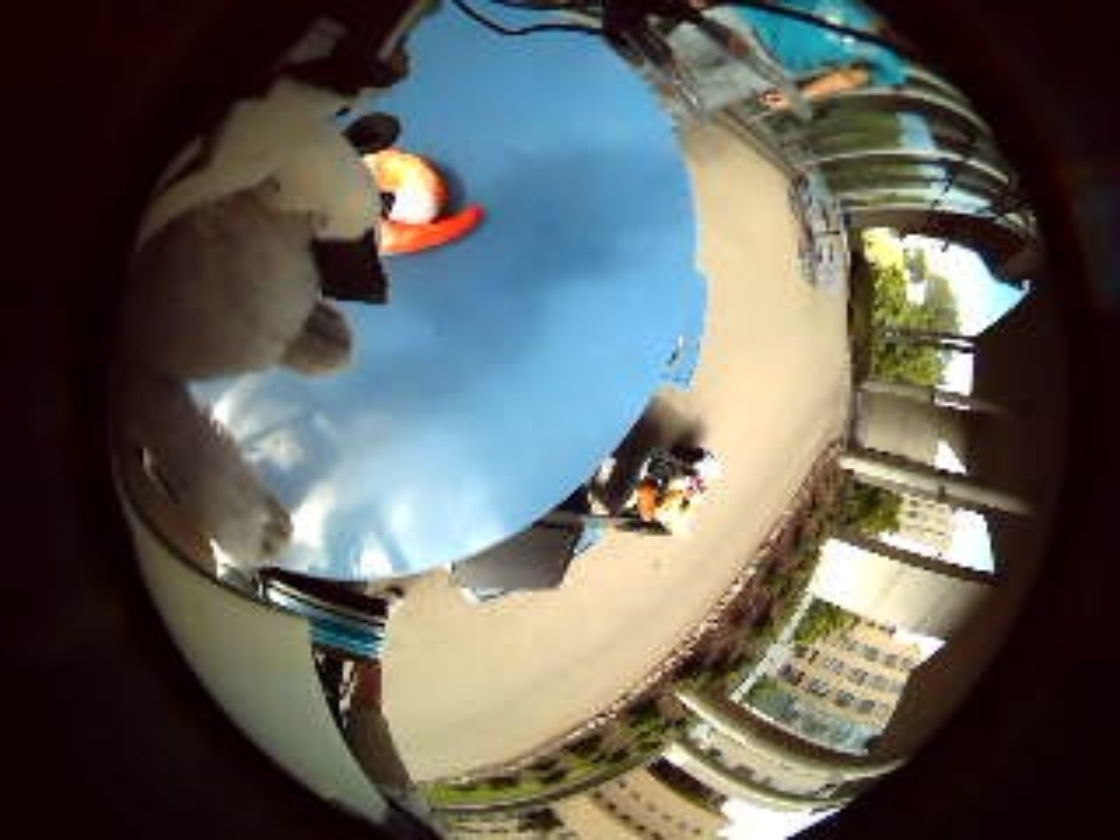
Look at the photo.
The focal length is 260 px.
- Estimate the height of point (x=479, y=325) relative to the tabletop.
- 0.0 inches.
